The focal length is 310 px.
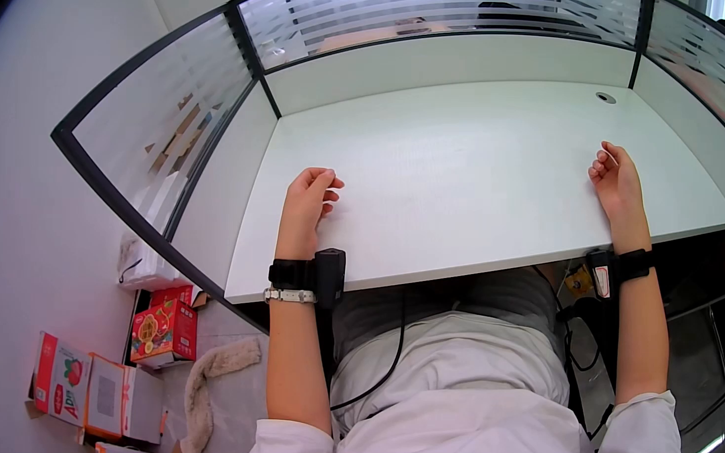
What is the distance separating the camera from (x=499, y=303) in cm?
45.7

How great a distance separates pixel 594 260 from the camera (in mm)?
313

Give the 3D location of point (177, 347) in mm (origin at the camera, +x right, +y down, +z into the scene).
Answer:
(-881, 523, 1150)

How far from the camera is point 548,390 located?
30.9 cm

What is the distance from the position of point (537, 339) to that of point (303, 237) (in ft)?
1.22

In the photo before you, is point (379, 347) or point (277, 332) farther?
point (379, 347)

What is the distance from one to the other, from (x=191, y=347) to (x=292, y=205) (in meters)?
1.29

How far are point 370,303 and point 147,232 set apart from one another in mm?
382

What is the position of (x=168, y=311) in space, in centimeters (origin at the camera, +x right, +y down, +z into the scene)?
(-97.0, 37.8, 123.8)

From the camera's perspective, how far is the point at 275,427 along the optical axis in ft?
0.93

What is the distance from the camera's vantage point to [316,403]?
0.32 metres

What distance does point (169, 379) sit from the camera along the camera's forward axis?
1.24 meters

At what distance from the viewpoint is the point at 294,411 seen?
1.006 ft

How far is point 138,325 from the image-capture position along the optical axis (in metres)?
1.27

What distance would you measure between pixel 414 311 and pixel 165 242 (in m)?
0.39

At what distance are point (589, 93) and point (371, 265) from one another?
76.6cm

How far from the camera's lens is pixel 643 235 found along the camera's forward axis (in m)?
0.27

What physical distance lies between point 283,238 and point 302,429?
0.23 m

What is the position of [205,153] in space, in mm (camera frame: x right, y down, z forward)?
(-259, -125, 446)
